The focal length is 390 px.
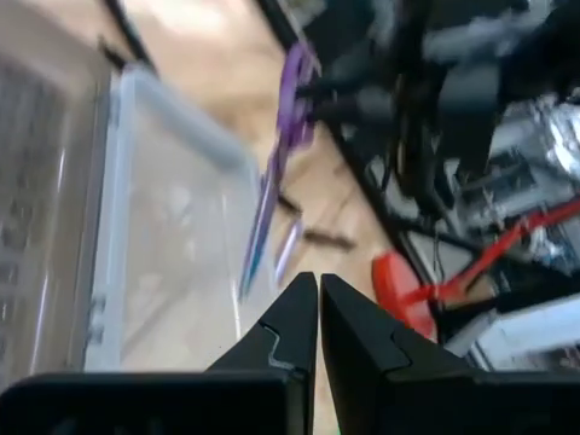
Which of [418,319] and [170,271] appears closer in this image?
[170,271]

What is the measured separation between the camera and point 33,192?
19.8 centimetres

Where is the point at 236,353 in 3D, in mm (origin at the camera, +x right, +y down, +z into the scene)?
(-9, 22, 63)

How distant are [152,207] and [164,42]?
0.619 ft

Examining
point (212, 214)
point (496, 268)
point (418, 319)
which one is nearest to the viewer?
point (212, 214)

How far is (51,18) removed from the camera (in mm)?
258

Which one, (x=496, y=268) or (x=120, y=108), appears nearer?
(x=120, y=108)

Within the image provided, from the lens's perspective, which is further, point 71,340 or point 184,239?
point 184,239

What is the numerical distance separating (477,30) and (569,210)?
512 millimetres

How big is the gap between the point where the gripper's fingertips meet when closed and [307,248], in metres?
0.33

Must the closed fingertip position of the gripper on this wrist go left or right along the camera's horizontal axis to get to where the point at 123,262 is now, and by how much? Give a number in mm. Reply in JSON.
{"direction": "left", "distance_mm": 88}

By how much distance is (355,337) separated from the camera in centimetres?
7.0

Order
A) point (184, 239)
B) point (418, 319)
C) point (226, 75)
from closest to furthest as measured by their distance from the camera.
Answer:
point (184, 239) < point (226, 75) < point (418, 319)

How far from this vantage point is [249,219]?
1.177 ft

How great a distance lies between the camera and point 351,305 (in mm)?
83

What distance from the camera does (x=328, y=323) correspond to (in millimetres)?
90

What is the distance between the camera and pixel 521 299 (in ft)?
2.23

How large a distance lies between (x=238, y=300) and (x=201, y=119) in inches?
5.82

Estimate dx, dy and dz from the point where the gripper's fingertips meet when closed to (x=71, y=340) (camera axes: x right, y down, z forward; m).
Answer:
(-0.112, 0.038, 0.073)

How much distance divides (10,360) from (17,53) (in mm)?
173

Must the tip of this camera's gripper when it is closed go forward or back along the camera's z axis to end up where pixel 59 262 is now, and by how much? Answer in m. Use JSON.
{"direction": "forward", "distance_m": 0.084}

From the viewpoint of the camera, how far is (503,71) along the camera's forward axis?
0.25 m

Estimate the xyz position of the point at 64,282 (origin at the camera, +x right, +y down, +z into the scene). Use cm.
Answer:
(-11.3, 3.2, 19.2)

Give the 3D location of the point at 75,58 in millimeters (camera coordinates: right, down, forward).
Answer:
(-146, -108, 262)

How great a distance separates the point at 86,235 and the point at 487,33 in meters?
0.28

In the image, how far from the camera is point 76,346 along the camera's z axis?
0.598 feet

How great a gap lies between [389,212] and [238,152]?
436 mm
